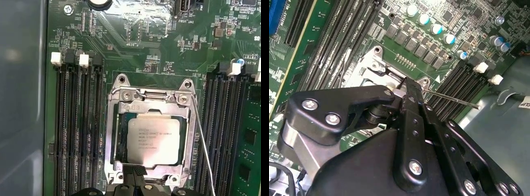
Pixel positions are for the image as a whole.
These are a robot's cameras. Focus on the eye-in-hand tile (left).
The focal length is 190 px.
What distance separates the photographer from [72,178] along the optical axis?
0.543ft

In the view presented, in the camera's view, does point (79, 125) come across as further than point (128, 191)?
Yes

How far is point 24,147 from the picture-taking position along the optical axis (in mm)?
132

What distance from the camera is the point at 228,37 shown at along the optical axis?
16.6cm

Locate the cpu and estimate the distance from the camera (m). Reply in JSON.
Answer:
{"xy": [154, 141], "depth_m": 0.161}

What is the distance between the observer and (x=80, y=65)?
141 millimetres

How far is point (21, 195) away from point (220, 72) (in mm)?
177

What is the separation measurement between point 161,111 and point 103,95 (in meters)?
0.050

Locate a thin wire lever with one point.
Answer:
(205, 151)

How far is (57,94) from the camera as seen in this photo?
0.512ft

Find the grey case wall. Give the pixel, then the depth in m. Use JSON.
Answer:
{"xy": [7, 103], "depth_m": 0.107}

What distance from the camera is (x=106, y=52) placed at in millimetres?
159

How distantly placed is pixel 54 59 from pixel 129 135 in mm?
83

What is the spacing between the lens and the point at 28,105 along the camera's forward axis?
0.441ft

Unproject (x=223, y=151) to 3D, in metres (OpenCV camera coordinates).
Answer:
(0.082, 0.047, 0.172)

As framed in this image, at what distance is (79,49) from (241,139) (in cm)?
15.8

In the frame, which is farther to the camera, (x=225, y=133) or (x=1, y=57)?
(x=225, y=133)

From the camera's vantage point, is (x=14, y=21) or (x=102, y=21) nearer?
(x=14, y=21)

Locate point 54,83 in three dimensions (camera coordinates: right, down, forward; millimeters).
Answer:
(-63, -12, 156)

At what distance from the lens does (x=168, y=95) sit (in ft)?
0.528
